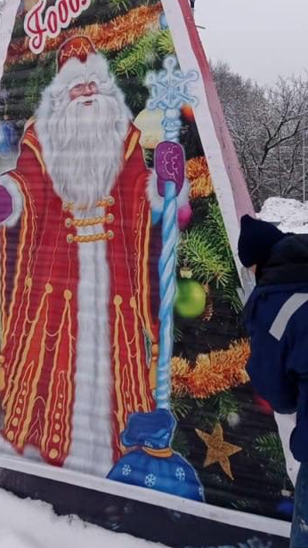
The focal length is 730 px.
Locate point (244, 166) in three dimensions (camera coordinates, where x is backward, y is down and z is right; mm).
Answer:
(-38361, -5701, 4812)

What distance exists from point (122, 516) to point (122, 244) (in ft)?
4.43

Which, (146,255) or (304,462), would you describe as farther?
(146,255)

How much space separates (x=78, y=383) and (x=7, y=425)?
1.76 ft

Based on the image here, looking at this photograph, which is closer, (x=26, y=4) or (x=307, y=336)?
(x=307, y=336)

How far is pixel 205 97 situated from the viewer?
11.5 ft

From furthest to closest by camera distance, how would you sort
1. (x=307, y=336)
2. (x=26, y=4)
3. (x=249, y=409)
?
(x=26, y=4) > (x=249, y=409) > (x=307, y=336)

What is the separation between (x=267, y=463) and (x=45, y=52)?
2.47 m

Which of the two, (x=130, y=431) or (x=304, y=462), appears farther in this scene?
(x=130, y=431)

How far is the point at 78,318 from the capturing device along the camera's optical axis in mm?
3929

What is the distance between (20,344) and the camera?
162 inches

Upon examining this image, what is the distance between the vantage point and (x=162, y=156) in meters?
3.61

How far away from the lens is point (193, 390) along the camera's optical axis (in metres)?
3.61

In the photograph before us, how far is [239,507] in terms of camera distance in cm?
349

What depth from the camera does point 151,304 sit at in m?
3.70

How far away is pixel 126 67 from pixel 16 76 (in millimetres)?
840

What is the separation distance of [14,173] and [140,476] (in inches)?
70.4

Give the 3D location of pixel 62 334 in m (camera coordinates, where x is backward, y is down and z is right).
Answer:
(-3.98, 0.32, -0.49)

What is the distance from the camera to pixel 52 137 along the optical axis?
13.2 ft

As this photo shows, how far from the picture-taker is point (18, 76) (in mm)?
4197

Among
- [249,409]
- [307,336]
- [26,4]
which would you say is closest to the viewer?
[307,336]

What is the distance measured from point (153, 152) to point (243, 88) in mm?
52117

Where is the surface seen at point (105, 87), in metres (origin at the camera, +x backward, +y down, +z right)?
(-3.80, -0.99, -0.26)
